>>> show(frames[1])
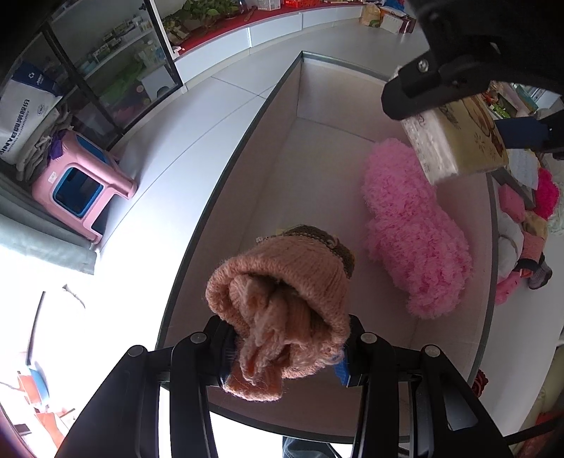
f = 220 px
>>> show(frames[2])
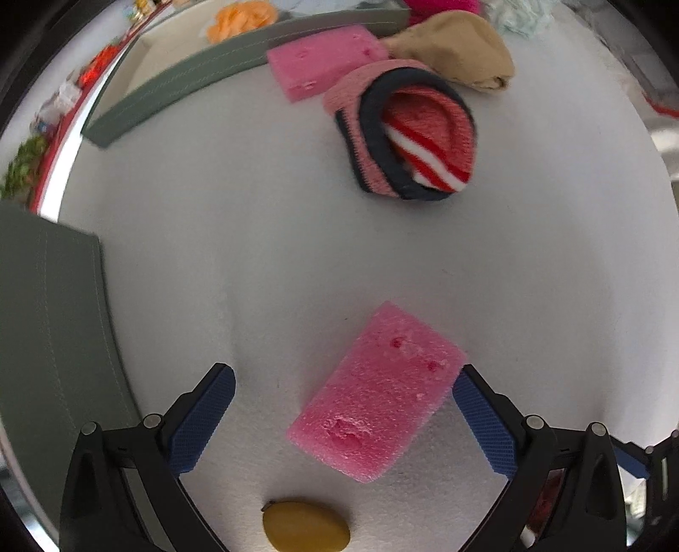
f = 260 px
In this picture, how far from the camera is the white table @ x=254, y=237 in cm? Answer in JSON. {"answer_cm": 12.1}
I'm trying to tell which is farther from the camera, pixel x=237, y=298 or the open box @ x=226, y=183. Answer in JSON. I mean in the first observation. {"answer": "open box @ x=226, y=183"}
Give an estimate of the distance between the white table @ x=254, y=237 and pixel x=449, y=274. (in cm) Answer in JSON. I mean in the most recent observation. {"answer_cm": 9.5}
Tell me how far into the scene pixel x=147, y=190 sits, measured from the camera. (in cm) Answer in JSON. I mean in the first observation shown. {"answer_cm": 77.0}
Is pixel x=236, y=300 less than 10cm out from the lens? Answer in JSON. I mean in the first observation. {"answer": true}
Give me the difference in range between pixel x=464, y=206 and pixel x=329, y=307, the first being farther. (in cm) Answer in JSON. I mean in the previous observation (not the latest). {"answer_cm": 7.4}
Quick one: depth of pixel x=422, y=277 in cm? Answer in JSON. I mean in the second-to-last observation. {"answer_cm": 12.1}
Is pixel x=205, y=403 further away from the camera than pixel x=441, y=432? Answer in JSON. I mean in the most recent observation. {"answer": false}
